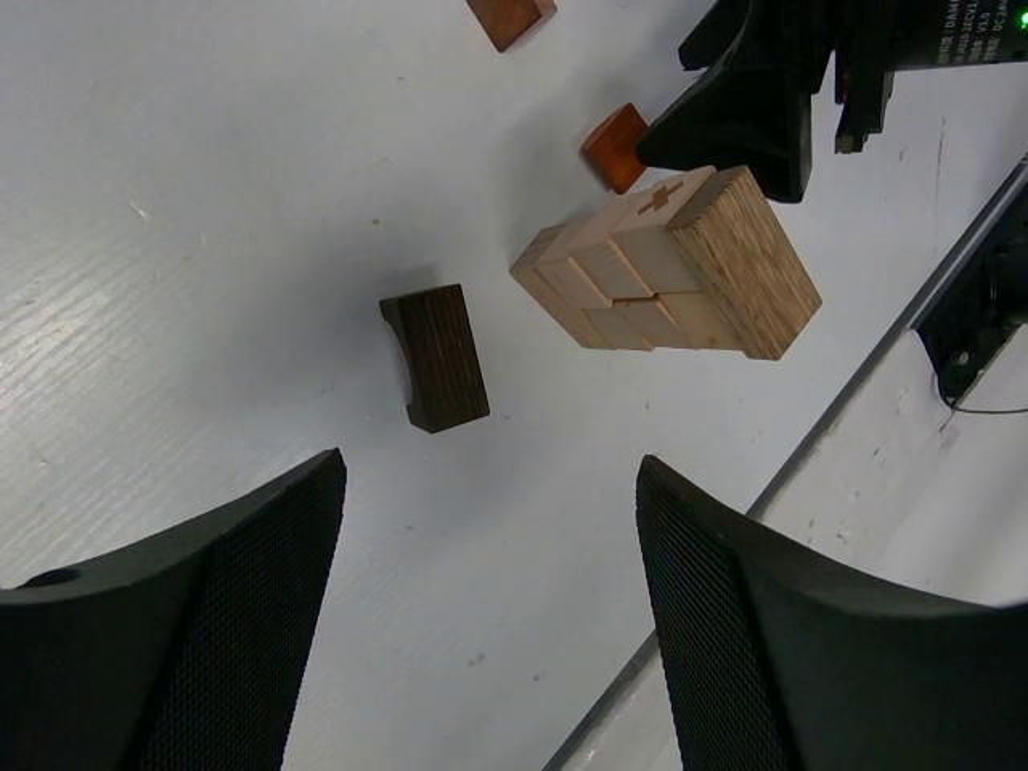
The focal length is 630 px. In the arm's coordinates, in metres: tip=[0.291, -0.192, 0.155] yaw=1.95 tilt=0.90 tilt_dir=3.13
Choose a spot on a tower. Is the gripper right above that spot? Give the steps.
Tower: at (667, 265)
Where the gripper would land: (356, 405)
Offset right in the image ≈ 0.085 m
Offset up in the image ≈ 0.057 m
Image right, in the arm's axes = (cos(yaw), sin(yaw)) = (cos(1.95), sin(1.95)) = (-0.370, 0.929)
Image up, in the arm's axes = (-sin(yaw), cos(yaw)) = (-0.929, -0.370)
Move = offset right × image right + offset up × image up = 0.085 × (-0.370, 0.929) + 0.057 × (-0.929, -0.370) = (-0.084, 0.058) m
New position = tip + move = (0.291, -0.192) + (-0.084, 0.058) = (0.207, -0.134) m
Distance to move = √((-0.084)² + 0.058²) = 0.102 m
Lined up (within 0.02 m)? 0.102 ≥ 0.02, so no
